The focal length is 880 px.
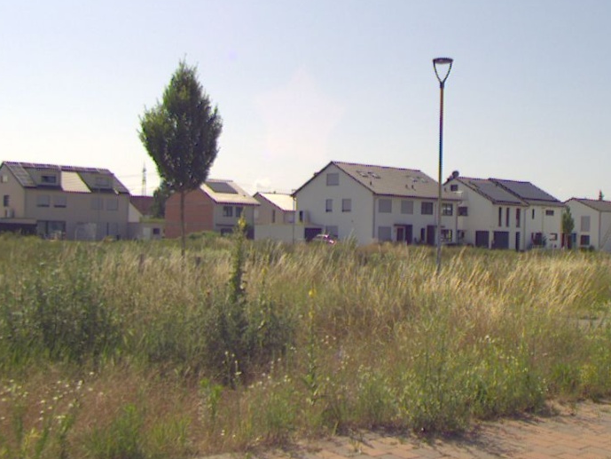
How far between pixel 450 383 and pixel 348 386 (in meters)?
0.83

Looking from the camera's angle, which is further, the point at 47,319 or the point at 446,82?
the point at 446,82

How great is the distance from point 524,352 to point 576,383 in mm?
818

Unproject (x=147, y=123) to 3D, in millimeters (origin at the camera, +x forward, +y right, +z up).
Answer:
(24028, -4304, 2753)

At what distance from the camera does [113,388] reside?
6.36 m

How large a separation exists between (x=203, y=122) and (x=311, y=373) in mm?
16651

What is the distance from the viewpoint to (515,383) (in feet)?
24.3

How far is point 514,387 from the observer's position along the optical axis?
24.5 feet

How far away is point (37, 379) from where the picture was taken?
6.40 meters

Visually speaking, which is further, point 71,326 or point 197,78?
point 197,78

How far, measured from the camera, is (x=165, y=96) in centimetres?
2385

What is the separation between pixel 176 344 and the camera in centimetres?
755

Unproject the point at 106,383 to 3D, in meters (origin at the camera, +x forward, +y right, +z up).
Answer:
(6.42, -1.45, -1.09)

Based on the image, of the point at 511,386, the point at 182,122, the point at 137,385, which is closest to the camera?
the point at 137,385

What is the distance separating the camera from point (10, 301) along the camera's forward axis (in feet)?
25.0

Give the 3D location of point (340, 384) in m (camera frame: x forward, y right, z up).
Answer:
(7.65, 0.30, -1.30)

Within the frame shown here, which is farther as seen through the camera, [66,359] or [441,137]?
[441,137]

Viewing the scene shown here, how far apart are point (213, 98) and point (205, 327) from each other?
17088 millimetres

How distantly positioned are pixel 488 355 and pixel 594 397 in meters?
1.14

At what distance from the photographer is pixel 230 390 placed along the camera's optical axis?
7435mm

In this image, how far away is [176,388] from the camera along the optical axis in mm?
6795

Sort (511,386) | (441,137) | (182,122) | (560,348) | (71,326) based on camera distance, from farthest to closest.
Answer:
(182,122), (441,137), (560,348), (71,326), (511,386)

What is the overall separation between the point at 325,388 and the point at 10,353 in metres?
2.60
